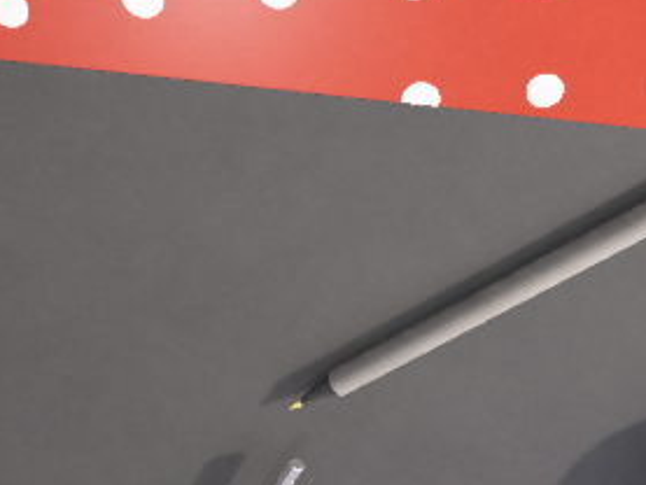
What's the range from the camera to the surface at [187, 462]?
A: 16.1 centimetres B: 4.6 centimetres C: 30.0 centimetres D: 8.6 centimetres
C
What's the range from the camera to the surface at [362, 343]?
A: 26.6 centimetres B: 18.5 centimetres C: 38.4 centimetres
A
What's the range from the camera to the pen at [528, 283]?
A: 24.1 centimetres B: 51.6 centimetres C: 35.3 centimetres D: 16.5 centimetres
A
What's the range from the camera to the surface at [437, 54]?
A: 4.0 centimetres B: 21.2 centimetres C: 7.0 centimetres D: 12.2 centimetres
B
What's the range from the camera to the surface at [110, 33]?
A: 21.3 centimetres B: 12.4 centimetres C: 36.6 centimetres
A
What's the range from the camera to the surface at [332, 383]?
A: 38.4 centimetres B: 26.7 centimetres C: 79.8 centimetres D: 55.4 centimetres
B
